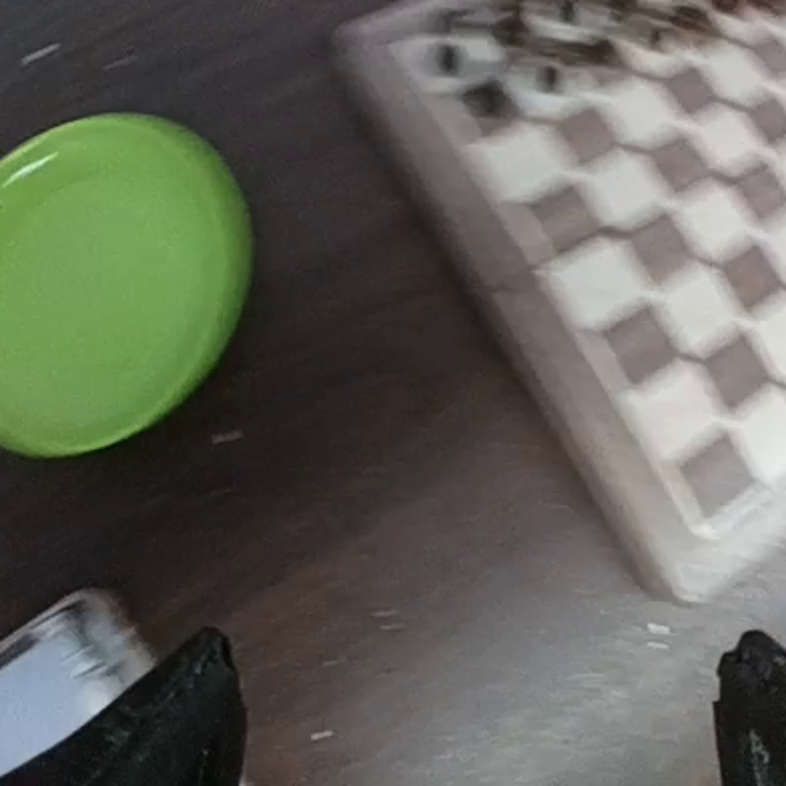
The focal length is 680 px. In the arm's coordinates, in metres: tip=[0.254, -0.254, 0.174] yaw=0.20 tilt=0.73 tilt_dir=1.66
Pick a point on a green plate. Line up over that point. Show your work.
Green plate: at (91, 269)
Spot straight below the gripper: (439, 585)
Offset right in the image ≈ -0.157 m
Offset up in the image ≈ 0.124 m
Image right, in the arm's axes = (cos(yaw), sin(yaw)) = (cos(0.20), sin(0.20)) = (0.980, 0.199)
Image up, in the arm's axes = (-sin(yaw), cos(yaw)) = (-0.199, 0.980)
Move = offset right × image right + offset up × image up = -0.157 × (0.980, 0.199) + 0.124 × (-0.199, 0.980) = (-0.179, 0.090) m
New position = tip + move = (0.254, -0.254) + (-0.179, 0.090) = (0.075, -0.164) m
Distance to move = √((-0.179)² + 0.090²) = 0.200 m
Lined up before moving (within 0.02 m)? 0.200 ≥ 0.02, so no
